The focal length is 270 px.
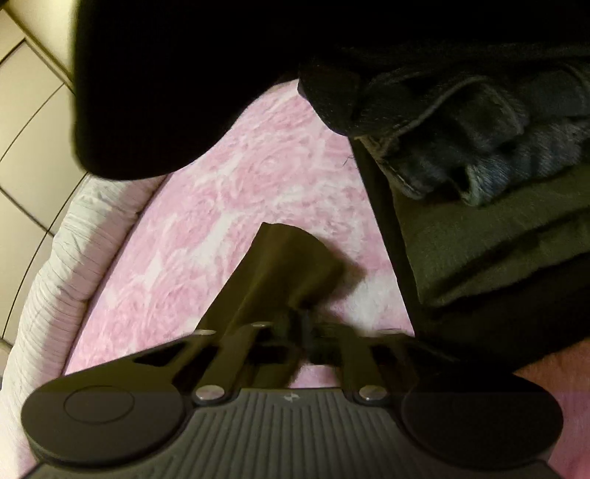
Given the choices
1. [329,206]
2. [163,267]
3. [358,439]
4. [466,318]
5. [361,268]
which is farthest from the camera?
[163,267]

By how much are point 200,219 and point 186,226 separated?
0.093 feet

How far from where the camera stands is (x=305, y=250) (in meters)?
0.152

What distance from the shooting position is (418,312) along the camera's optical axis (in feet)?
0.322

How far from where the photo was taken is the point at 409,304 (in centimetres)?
10.9

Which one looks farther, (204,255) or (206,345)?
(204,255)

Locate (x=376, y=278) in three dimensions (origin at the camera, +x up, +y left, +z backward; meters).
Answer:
(-0.014, -0.043, -0.139)

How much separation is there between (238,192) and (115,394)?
25.4 centimetres

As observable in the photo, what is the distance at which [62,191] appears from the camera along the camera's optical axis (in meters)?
1.235

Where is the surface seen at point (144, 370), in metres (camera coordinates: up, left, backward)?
(-0.032, 0.040, -0.060)

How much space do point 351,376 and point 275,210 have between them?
0.178 metres

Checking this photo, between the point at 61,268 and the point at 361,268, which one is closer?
the point at 361,268

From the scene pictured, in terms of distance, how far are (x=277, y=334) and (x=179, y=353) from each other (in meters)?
0.039

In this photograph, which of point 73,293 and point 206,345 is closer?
point 206,345

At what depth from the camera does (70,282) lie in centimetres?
41.6

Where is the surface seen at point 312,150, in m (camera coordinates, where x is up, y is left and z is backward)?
(0.093, -0.016, -0.240)

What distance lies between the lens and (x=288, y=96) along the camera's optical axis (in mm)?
355

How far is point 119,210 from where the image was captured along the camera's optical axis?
482 millimetres

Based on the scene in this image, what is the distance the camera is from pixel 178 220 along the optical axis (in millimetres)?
349

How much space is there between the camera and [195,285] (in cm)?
24.3

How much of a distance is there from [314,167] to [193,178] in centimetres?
25.4

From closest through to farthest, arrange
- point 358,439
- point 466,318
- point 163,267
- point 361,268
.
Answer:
1. point 358,439
2. point 466,318
3. point 361,268
4. point 163,267
